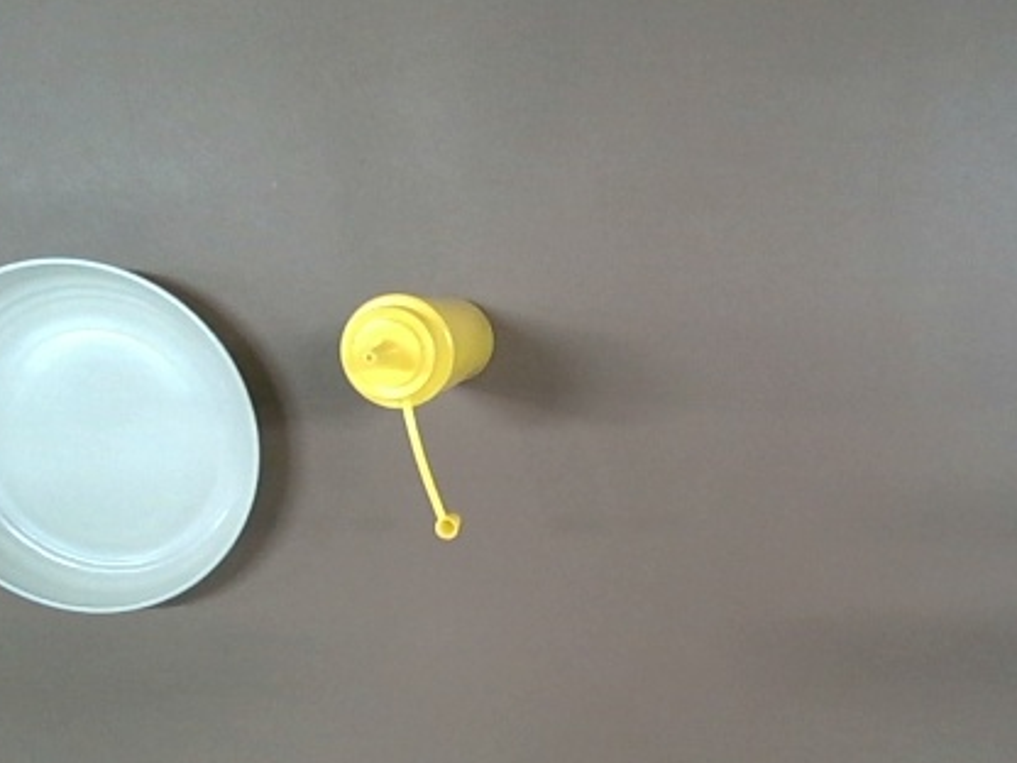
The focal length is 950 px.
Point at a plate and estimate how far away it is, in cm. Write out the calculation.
Position in the image: (77, 416)
Edge pixels: (78, 260), (78, 610)
Size in the image = 610 − 260 = 350 px
Actual size ≈ 19.8 cm
Depth = focal length × actual size ÷ size in the image = 950 × 19.8 ÷ 350 = 53.7 cm
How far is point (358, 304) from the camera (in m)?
0.527
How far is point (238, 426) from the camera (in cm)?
53.1
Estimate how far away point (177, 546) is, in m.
0.548
